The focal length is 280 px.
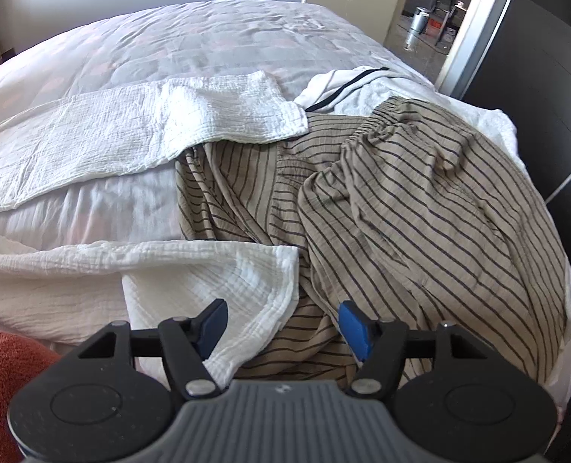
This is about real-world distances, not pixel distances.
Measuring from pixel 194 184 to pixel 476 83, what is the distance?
5.566 ft

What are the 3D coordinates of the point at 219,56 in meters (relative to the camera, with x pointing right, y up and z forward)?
(-0.140, 0.377, 0.510)

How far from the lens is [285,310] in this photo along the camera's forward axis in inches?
9.27

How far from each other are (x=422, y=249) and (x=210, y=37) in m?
0.697

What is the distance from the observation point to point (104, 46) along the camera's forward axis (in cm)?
55.3

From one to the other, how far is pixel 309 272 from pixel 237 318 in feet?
0.253

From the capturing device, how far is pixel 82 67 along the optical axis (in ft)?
1.576

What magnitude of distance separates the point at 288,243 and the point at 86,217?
0.779 ft

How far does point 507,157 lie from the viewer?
0.218m

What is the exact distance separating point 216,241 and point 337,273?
0.364 feet

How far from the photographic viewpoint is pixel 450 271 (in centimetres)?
19.0

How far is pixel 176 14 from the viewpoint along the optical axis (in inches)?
28.76

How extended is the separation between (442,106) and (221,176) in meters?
0.286

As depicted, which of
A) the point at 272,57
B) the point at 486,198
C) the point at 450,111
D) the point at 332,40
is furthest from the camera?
the point at 332,40

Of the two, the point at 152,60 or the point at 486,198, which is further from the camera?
the point at 152,60

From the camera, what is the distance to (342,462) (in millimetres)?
34

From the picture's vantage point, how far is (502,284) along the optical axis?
0.171 m

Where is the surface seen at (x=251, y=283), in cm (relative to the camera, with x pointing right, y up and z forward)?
(-2.9, -4.5, 24.1)

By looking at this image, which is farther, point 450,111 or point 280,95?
point 280,95

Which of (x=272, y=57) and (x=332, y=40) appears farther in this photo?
(x=332, y=40)

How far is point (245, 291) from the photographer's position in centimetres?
23.9

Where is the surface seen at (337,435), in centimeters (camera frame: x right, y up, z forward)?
(1.0, -3.7, 4.1)

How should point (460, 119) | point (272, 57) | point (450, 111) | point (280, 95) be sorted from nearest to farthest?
1. point (460, 119)
2. point (450, 111)
3. point (280, 95)
4. point (272, 57)
